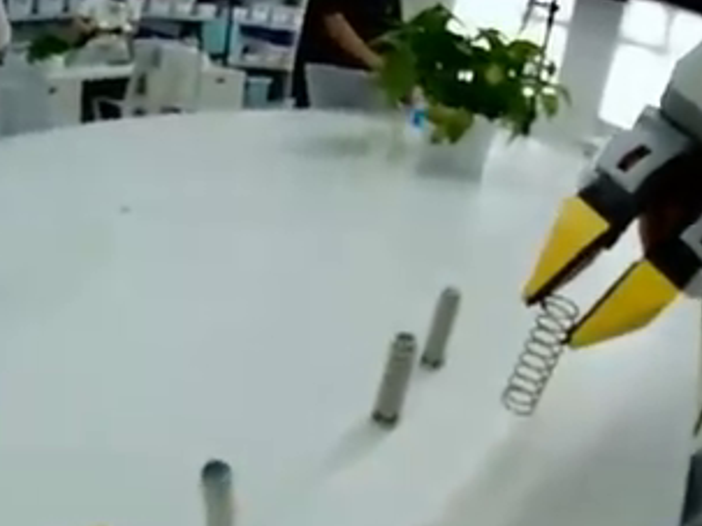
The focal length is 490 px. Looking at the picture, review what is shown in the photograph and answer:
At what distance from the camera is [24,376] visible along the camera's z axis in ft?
0.839

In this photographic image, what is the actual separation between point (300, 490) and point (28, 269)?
32.5cm

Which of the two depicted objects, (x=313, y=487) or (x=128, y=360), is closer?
(x=313, y=487)

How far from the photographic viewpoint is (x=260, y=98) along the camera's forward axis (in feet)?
14.648

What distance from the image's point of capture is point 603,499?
0.758 ft

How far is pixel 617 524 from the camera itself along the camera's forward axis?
0.699 ft

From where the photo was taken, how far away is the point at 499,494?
231mm

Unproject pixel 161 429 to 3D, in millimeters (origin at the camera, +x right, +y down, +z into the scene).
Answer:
(-105, 87, 242)

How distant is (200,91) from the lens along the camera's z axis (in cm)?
283.0

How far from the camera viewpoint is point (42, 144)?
803 millimetres

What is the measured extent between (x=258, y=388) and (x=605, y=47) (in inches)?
199.76

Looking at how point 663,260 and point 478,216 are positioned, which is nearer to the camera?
point 663,260

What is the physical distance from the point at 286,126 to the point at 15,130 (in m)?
0.654

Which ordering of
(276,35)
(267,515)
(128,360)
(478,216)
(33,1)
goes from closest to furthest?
(267,515), (128,360), (478,216), (33,1), (276,35)

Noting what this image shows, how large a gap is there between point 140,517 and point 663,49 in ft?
16.891

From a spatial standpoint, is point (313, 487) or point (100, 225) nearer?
point (313, 487)

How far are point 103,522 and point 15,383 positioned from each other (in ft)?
0.413

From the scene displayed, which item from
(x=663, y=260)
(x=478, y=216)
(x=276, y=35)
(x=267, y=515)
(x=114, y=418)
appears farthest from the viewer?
(x=276, y=35)

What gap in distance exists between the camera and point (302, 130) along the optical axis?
112.6 cm

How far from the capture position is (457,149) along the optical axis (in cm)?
90.6

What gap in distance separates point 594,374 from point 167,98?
2819mm

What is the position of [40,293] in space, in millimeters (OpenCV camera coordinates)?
(-255, 17, 344)

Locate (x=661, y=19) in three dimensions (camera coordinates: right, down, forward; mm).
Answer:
(2879, -2456, 3623)
